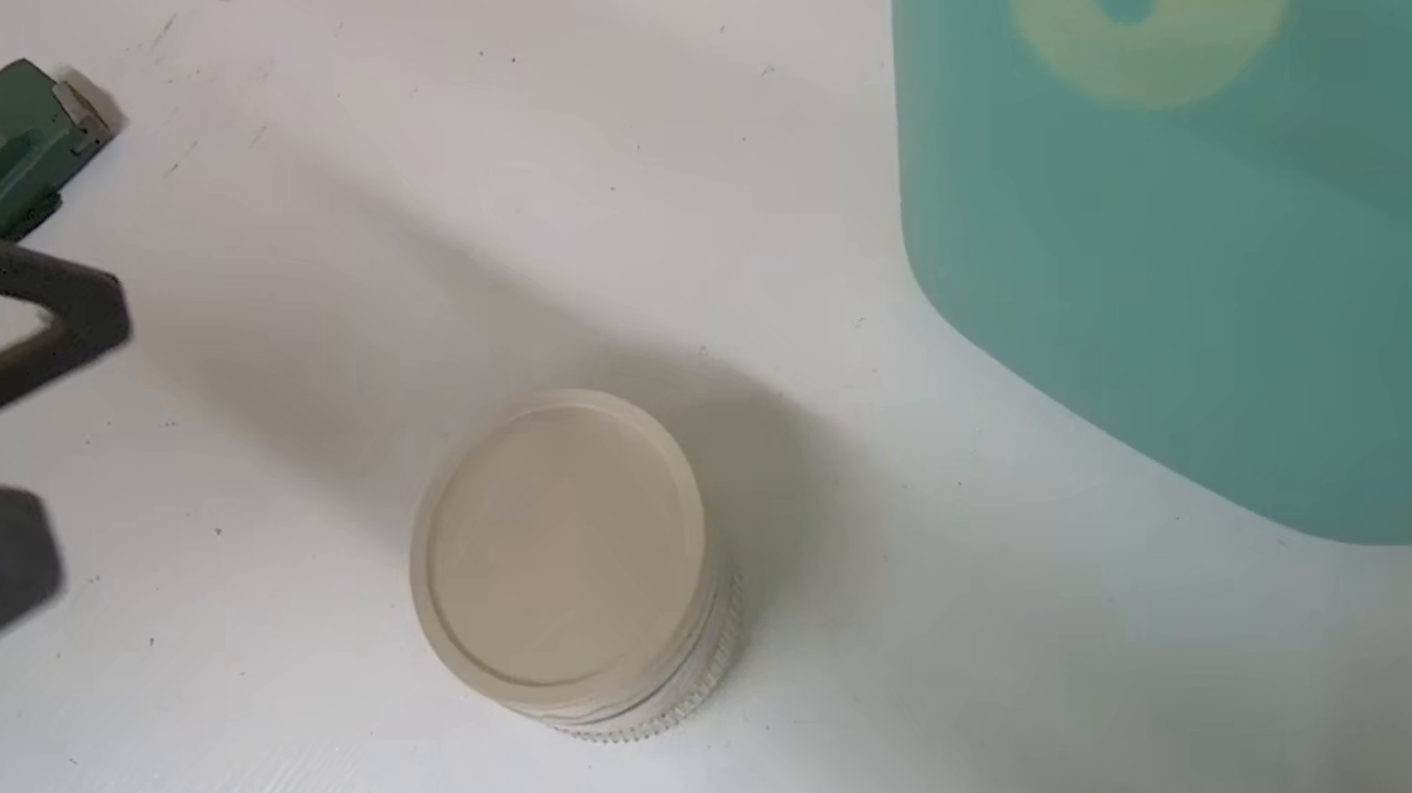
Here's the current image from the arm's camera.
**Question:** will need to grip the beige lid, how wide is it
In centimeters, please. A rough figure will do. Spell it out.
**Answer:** Seven centimetres

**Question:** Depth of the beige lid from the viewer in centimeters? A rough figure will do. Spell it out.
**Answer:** Twenty-three centimetres

